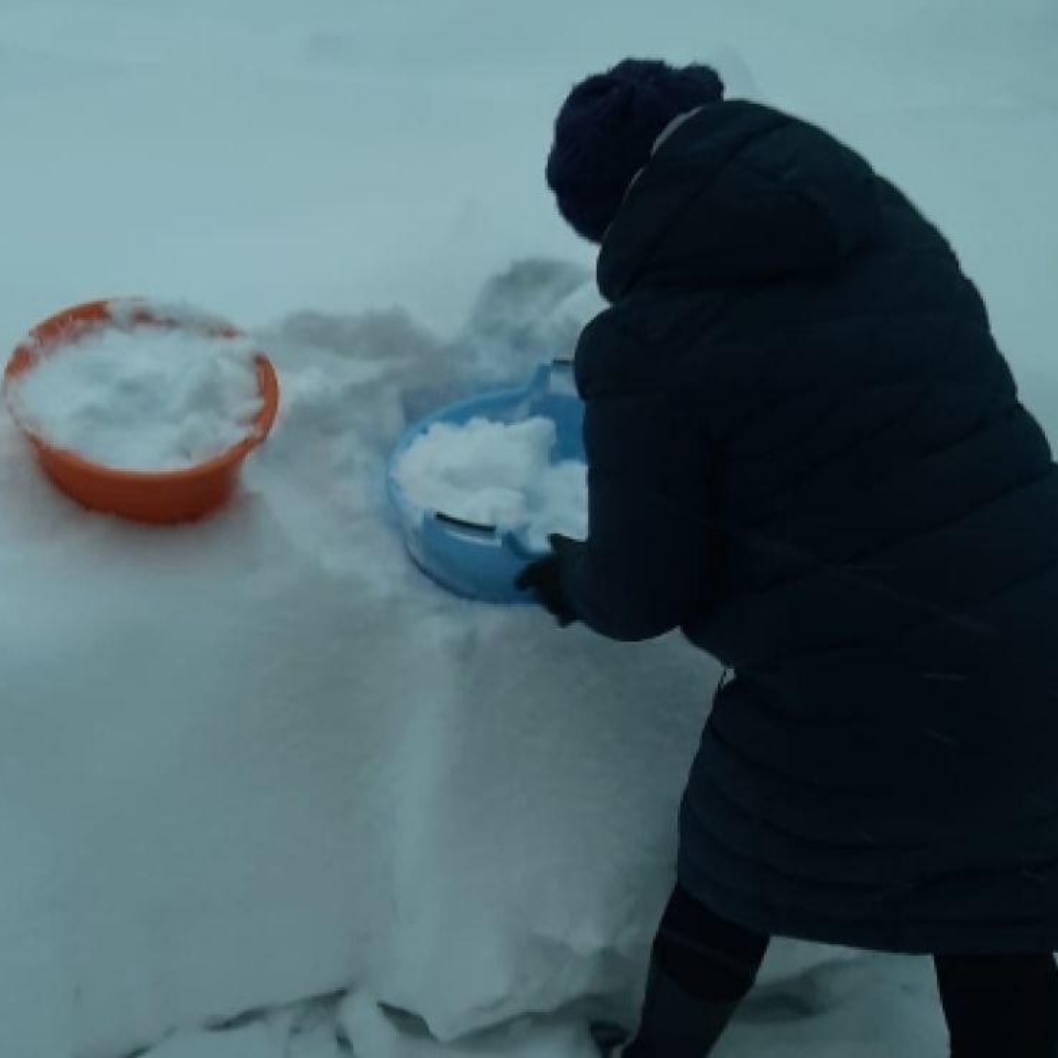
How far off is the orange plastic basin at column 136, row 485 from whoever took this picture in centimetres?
approx. 255 centimeters
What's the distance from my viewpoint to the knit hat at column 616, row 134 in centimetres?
approx. 216 centimeters
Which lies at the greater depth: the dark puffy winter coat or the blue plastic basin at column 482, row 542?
the blue plastic basin
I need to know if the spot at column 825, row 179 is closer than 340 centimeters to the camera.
yes
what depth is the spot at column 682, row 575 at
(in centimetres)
approx. 216 centimeters
